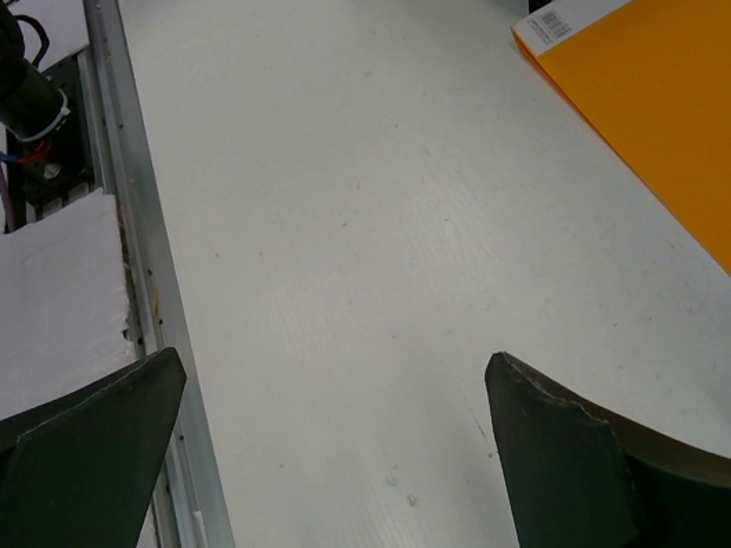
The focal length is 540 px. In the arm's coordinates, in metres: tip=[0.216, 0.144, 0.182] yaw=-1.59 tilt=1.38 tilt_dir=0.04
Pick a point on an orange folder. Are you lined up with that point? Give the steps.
Orange folder: pixel (674, 56)
Where the gripper would land, going straight down: (436, 477)
Offset right in the picture: about 0.174 m
Offset up in the picture: about 0.250 m
Picture right, in the arm's axes = (cos(yaw), sin(yaw)) = (cos(-1.59), sin(-1.59)) = (-0.019, -1.000)
Picture up, in the arm's axes = (-sin(yaw), cos(yaw)) = (1.000, -0.019)
Move = offset right * picture right + offset up * picture up = 0.174 * (-0.019, -1.000) + 0.250 * (1.000, -0.019) = (0.247, -0.179) m
New position = tip + move = (0.216, 0.144) + (0.247, -0.179) = (0.463, -0.035) m
Length of the move = sqrt(0.247^2 + (-0.179)^2) = 0.305 m
Lined up (within 0.02 m)? 0.305 >= 0.02, so no
